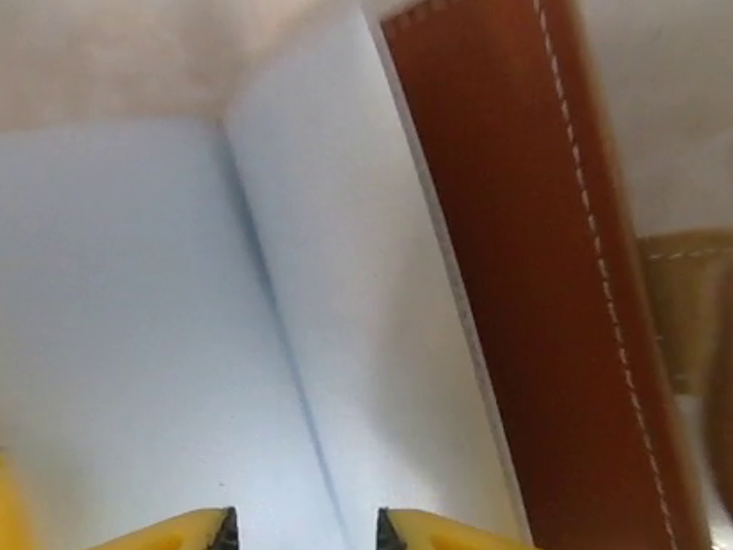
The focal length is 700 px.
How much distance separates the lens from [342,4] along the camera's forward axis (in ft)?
0.440

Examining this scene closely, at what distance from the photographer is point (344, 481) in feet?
0.430

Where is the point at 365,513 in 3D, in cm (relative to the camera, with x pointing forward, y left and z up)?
(12.9, 0.0, -4.4)

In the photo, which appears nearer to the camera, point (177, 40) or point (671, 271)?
point (671, 271)

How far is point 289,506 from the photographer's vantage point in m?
0.128

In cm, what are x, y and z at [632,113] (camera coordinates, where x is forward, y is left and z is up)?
(11.5, -4.2, 2.6)

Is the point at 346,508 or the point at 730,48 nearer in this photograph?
the point at 730,48

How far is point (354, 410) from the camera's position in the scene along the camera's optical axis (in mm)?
124

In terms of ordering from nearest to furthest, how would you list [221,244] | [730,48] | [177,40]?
[730,48]
[221,244]
[177,40]

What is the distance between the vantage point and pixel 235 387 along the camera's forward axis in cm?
12.4

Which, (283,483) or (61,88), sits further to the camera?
(61,88)

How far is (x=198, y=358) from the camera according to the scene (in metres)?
0.120

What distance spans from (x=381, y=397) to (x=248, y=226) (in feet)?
0.139

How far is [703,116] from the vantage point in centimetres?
11.1

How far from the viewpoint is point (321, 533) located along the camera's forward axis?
0.436ft

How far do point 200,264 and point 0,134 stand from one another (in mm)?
99

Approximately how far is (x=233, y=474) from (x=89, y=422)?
0.028 meters

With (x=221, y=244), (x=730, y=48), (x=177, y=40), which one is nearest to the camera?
(x=730, y=48)

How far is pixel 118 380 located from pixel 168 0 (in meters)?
0.089

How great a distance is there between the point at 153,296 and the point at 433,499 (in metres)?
0.058

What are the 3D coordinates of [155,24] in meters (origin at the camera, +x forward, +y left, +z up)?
(0.155, 0.048, 0.057)

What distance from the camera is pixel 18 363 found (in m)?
0.103

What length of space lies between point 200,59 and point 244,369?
0.230ft
